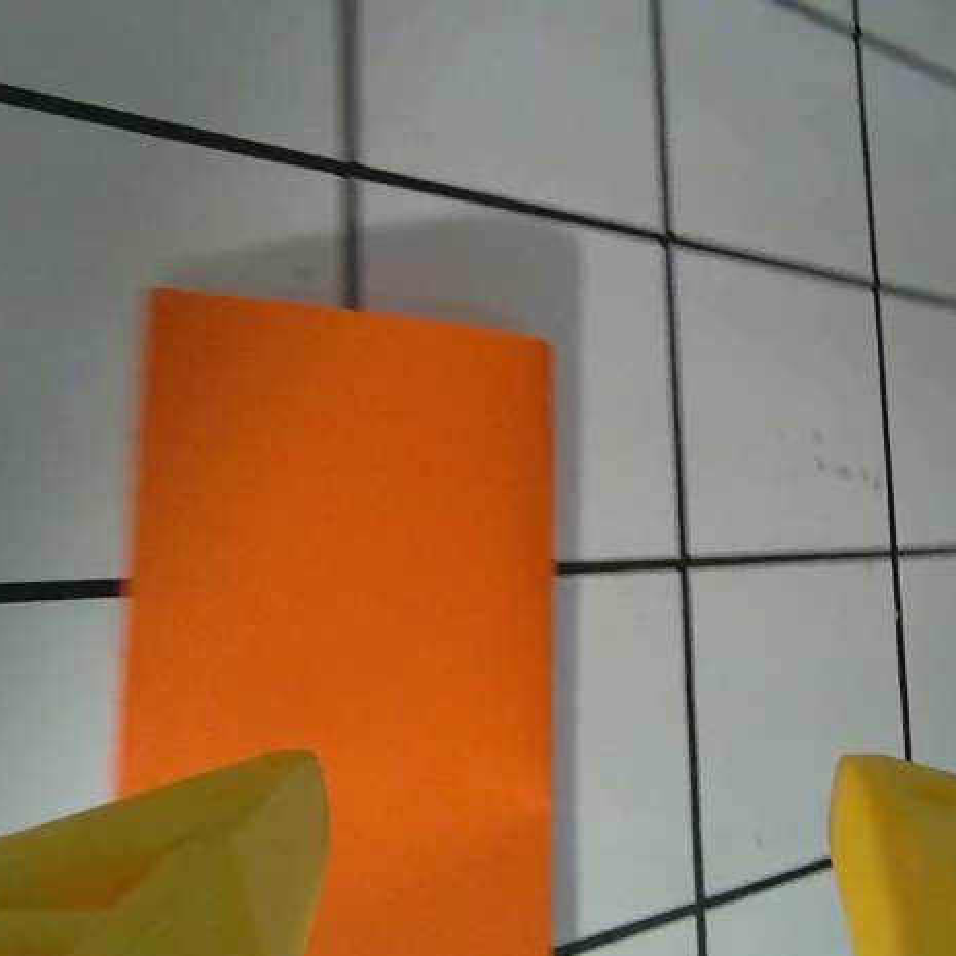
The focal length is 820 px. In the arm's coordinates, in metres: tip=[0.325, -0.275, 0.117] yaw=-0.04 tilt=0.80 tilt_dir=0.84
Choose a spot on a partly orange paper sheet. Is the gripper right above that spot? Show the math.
Partly orange paper sheet: pixel (346, 525)
Where the gripper would land: (319, 701)
Gap right in the picture ≈ 0.004 m
Gap up in the picture ≈ 0.039 m
Picture right, in the arm's axes = (cos(yaw), sin(yaw)) = (cos(-0.04), sin(-0.04)) = (0.999, -0.040)
Picture up, in the arm's axes = (-sin(yaw), cos(yaw)) = (0.040, 0.999)
Move = gap right × picture right + gap up × picture up = 0.004 × (0.999, -0.040) + 0.039 × (0.040, 0.999) = (0.006, 0.039) m
New position = tip + move = (0.325, -0.275) + (0.006, 0.039) = (0.331, -0.236) m
Length of the move = √(0.006² + 0.039²) = 0.039 m
Lined up (within 0.02 m)? 0.039 ≥ 0.02, so no
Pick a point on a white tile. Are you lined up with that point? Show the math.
White tile: pixel (798, 693)
Where the gripper would land: (319, 701)
Gap right in the picture ≈ 0.156 m
Gap up in the picture ≈ -0.009 m
Picture right, in the arm's axes = (cos(yaw), sin(yaw)) = (cos(-0.04), sin(-0.04)) = (0.999, -0.040)
Picture up, in the arm's axes = (-sin(yaw), cos(yaw)) = (0.040, 0.999)
Move = gap right × picture right + gap up × picture up = 0.156 × (0.999, -0.040) + (-0.009) × (0.040, 0.999) = (0.155, -0.015) m
New position = tip + move = (0.325, -0.275) + (0.155, -0.015) = (0.480, -0.290) m
Length of the move = √(0.155² + (-0.015)²) = 0.156 m
Lined up (within 0.02 m)? 0.156 ≥ 0.02, so no
